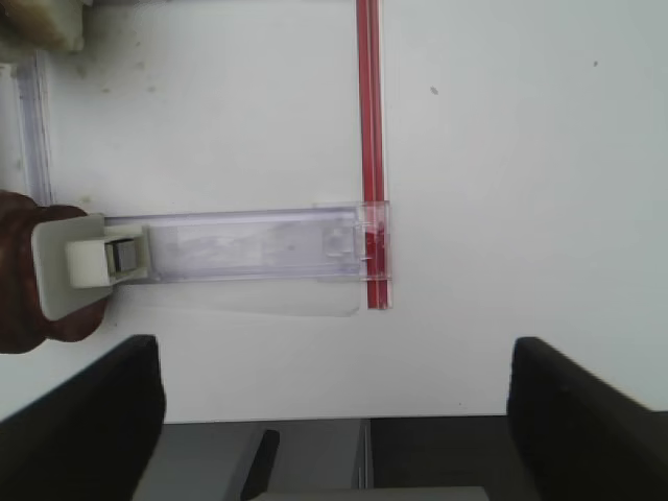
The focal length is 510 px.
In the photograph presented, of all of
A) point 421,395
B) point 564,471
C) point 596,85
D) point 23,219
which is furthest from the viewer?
point 421,395

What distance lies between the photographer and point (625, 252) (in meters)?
0.247

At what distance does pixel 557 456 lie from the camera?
0.097 meters

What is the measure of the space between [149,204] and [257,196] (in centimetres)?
5.3

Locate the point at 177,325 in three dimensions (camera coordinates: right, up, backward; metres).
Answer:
(-0.081, -0.046, -0.260)

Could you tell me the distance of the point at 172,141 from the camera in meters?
0.248

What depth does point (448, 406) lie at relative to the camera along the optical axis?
0.850 feet

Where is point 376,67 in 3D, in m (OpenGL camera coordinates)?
(0.018, 0.079, -0.240)

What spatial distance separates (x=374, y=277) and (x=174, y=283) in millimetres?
100

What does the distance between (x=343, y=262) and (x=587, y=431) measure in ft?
0.561

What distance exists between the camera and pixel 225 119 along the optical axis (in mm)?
246

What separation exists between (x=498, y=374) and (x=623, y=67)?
156 mm

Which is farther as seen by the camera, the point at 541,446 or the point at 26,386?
the point at 26,386

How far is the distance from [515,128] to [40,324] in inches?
8.78

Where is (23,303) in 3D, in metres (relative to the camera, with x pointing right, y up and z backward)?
(-0.122, -0.027, -0.201)

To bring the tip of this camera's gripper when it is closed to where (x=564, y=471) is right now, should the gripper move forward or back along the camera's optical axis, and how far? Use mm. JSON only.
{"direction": "back", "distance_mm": 25}

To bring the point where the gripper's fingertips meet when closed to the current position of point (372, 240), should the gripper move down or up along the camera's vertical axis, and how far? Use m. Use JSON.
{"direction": "up", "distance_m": 0.030}

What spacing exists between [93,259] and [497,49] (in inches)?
7.89

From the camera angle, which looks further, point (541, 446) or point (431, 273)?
point (431, 273)

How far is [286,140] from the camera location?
24.6 centimetres

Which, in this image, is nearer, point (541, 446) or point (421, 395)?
point (541, 446)

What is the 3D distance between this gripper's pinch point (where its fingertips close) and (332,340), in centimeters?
14.0

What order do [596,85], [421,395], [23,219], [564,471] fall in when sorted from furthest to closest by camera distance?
[421,395], [596,85], [23,219], [564,471]

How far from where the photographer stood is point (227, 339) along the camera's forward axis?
26.0cm

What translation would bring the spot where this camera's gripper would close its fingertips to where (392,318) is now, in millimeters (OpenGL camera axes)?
(28, -9, -136)

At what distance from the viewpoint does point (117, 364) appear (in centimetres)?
10.0

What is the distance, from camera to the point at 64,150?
25.1 centimetres
